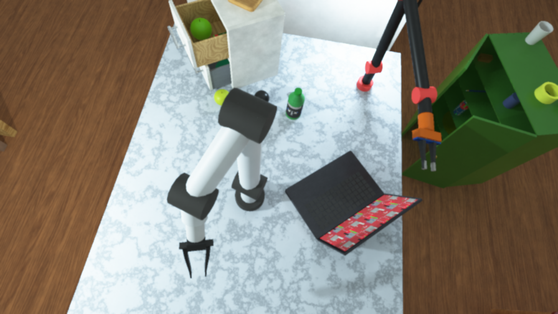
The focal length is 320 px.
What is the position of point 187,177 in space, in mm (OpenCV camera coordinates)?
(-218, 48, 767)

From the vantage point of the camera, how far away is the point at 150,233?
1.140m

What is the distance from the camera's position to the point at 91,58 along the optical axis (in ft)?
8.075

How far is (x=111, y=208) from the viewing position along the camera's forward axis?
3.816 feet

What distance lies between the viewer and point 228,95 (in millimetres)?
625

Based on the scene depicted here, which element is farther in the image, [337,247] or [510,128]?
[510,128]

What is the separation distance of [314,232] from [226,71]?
2.387 ft

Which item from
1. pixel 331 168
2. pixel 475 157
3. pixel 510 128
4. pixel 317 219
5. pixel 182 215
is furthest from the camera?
pixel 475 157

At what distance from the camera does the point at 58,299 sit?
71.43 inches

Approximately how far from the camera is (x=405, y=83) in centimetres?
260.8

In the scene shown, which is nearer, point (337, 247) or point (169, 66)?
point (337, 247)

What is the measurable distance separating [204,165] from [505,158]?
5.973ft

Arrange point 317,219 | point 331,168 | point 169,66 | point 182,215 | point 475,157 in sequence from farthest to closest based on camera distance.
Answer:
1. point 475,157
2. point 169,66
3. point 331,168
4. point 317,219
5. point 182,215

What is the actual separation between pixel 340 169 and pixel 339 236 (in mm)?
293

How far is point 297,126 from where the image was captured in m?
1.355

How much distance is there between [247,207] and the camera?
1.168m

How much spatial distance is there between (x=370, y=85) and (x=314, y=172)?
49.0 cm

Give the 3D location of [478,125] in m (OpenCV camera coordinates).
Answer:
(0.981, -0.155, 1.577)

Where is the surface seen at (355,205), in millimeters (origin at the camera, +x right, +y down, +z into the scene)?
(294, 185, 1228)

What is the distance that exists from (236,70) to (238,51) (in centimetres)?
10.9

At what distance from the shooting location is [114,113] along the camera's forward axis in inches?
90.38

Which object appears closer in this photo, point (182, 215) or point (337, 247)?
point (182, 215)

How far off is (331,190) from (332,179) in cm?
5.0
